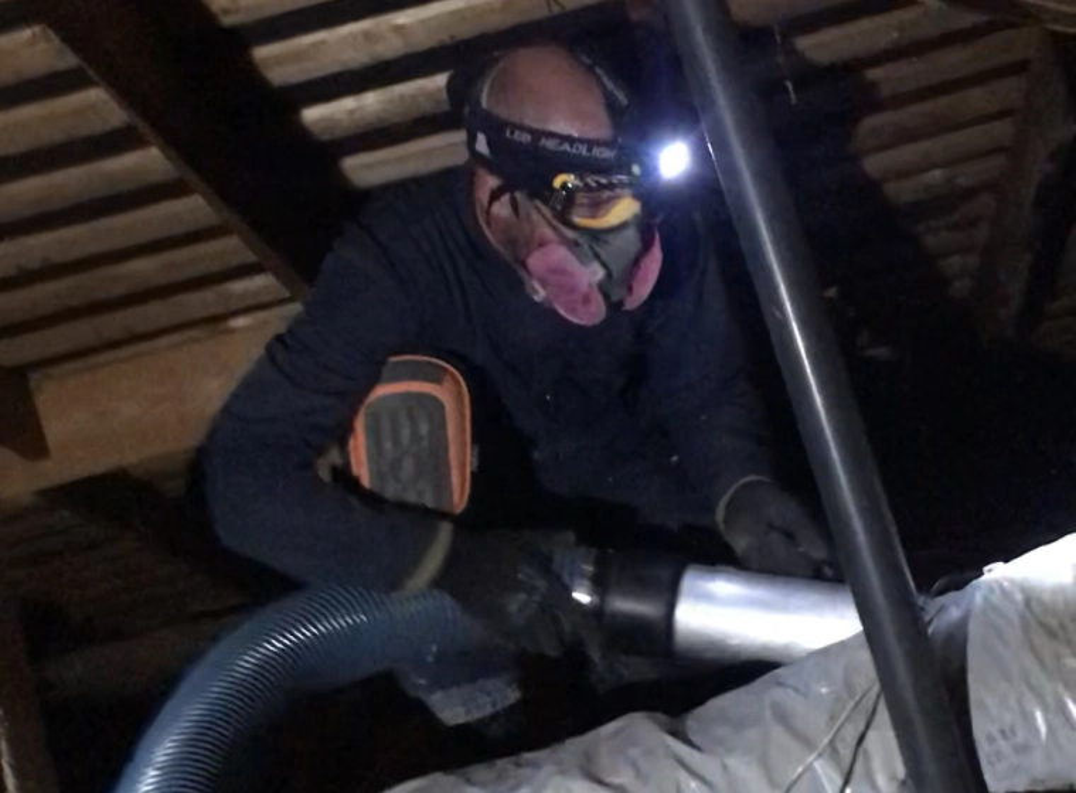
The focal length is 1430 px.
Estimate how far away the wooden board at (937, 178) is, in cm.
243.9
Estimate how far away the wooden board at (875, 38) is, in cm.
198.5
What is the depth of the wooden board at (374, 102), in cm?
185.9
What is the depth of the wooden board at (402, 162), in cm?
201.2
